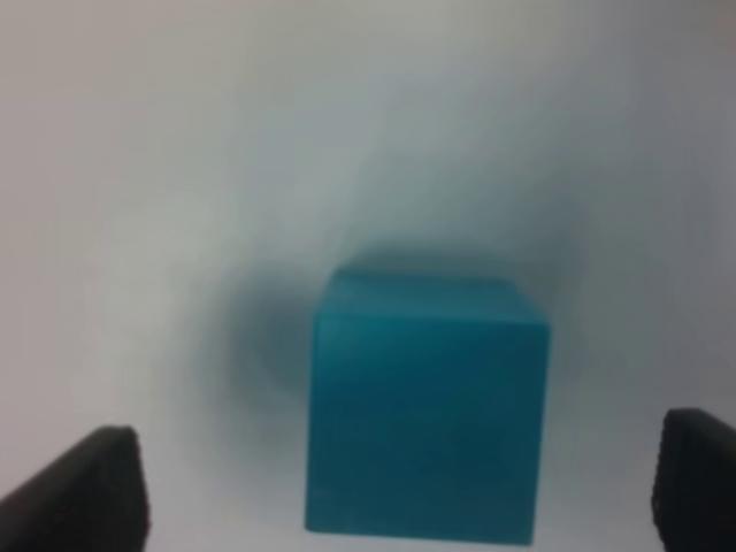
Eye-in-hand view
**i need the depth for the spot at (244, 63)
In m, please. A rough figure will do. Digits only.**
0.16

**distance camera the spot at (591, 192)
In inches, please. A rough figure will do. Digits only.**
6

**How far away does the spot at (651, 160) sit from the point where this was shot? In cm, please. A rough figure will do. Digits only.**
16

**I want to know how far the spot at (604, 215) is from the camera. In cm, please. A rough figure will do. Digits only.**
16

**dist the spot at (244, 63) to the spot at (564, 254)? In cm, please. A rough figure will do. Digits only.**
8

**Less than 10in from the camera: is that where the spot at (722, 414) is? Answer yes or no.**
Yes

